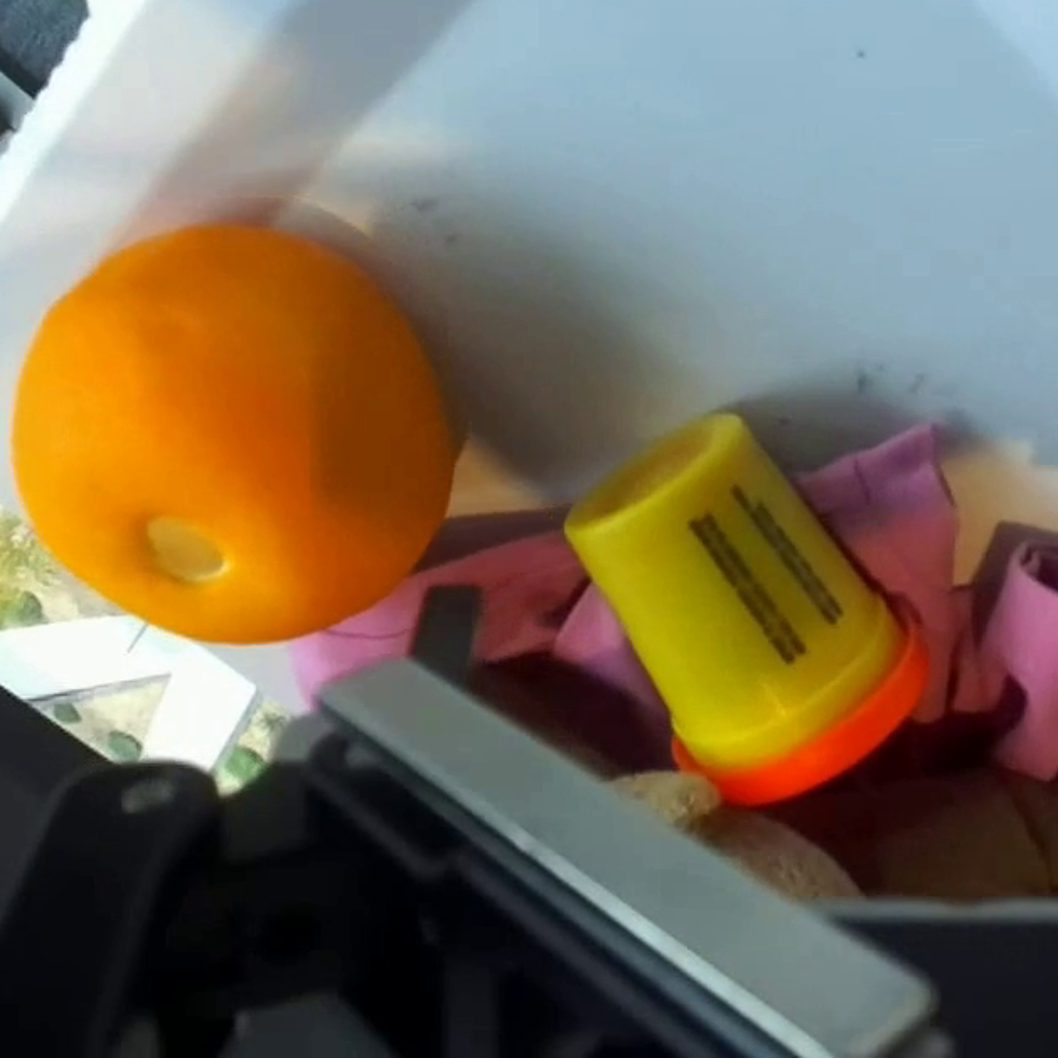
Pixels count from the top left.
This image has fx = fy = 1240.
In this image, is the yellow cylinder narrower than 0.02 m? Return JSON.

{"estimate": false}

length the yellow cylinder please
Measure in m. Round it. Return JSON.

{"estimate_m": 0.06}

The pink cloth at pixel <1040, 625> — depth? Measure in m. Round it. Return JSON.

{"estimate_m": 0.22}

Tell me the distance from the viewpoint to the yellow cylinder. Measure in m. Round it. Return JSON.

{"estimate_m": 0.20}

